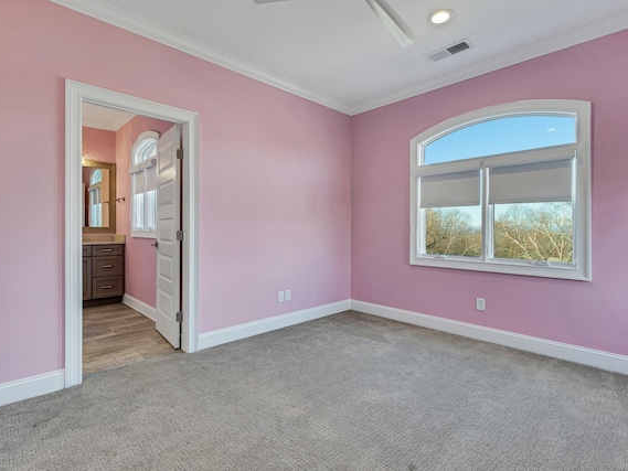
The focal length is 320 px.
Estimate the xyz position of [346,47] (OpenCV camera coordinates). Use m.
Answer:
(0.31, -1.77, 3.05)

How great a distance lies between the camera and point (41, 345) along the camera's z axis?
2.33m

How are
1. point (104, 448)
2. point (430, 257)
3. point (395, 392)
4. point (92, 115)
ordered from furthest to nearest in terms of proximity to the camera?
point (92, 115), point (430, 257), point (395, 392), point (104, 448)

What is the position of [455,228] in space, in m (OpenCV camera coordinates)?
(1.65, -0.08, 3.74)

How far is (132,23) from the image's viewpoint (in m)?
2.64

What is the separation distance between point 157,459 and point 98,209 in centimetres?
480

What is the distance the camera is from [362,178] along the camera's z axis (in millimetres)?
4567

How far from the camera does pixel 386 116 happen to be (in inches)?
167

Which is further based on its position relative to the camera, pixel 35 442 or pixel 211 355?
pixel 211 355

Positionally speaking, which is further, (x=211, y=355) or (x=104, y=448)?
(x=211, y=355)

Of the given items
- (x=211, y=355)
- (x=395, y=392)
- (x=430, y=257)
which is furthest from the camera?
(x=430, y=257)

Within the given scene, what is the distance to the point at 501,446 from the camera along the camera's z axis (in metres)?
1.75

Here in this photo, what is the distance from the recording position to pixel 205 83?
3145 millimetres

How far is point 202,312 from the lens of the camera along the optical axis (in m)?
3.15

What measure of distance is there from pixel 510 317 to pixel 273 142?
3122 mm

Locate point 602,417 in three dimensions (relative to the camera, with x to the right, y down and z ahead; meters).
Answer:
(1.80, 1.14, 1.99)

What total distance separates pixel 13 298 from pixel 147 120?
284cm

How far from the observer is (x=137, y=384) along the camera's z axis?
8.06 ft

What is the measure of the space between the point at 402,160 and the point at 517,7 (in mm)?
1873

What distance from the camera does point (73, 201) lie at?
2434 millimetres

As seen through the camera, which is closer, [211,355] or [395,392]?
[395,392]

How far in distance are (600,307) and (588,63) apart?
6.85ft

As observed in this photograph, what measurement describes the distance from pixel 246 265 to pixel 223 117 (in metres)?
1.54
